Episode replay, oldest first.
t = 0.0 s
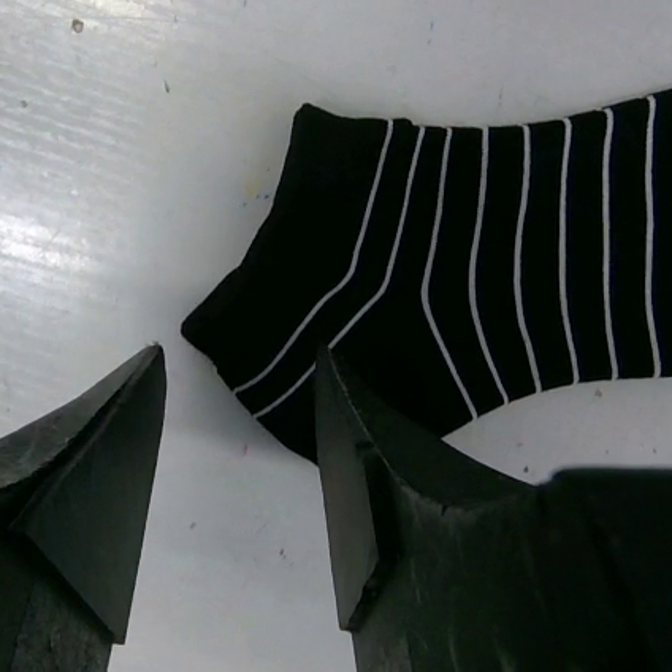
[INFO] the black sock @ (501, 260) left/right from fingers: 7.0 centimetres right.
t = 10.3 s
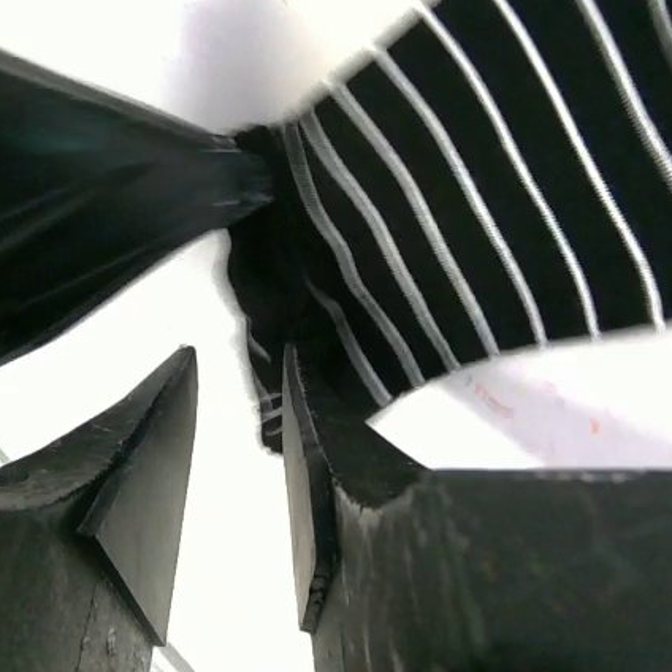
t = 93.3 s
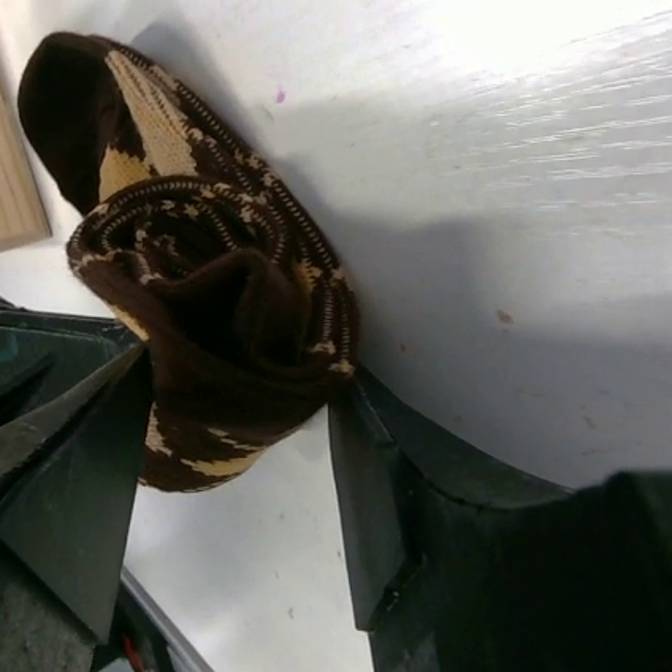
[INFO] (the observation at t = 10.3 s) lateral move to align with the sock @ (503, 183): 6.0 centimetres right.
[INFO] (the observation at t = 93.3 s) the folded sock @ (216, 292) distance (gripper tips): 3.3 centimetres.
